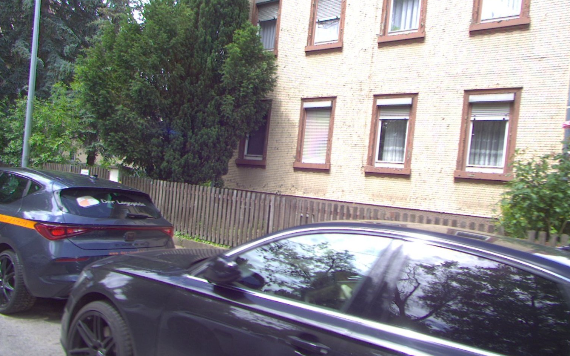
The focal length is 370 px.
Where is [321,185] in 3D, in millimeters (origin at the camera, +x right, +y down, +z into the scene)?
(931, 192, 9540)

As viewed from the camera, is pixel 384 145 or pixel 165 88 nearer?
pixel 165 88

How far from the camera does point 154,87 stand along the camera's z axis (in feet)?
30.7

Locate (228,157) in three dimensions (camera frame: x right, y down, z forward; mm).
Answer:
(-1449, -494, 9722)

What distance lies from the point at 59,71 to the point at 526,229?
55.8 feet

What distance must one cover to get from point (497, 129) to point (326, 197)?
13.4ft

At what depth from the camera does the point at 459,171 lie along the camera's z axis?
7668mm

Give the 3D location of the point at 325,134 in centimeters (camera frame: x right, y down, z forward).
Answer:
(105, -109, 964)

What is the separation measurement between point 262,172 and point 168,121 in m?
2.91

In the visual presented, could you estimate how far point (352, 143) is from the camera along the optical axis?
9143mm

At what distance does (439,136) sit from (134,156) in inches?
270

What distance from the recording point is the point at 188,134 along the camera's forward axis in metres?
8.97

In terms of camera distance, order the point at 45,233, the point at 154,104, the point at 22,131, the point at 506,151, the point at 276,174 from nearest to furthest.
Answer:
the point at 45,233 < the point at 506,151 < the point at 154,104 < the point at 276,174 < the point at 22,131

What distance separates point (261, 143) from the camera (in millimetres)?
11063

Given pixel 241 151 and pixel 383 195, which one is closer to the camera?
pixel 383 195

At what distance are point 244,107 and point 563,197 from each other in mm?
6804

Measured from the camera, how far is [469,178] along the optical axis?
7.51m

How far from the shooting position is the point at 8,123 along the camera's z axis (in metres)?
12.8

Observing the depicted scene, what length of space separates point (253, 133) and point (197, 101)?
2382 millimetres

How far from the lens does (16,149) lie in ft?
40.1

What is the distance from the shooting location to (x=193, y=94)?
29.9 feet

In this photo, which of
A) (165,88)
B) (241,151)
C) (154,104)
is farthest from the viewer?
(241,151)

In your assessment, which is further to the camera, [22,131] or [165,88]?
[22,131]
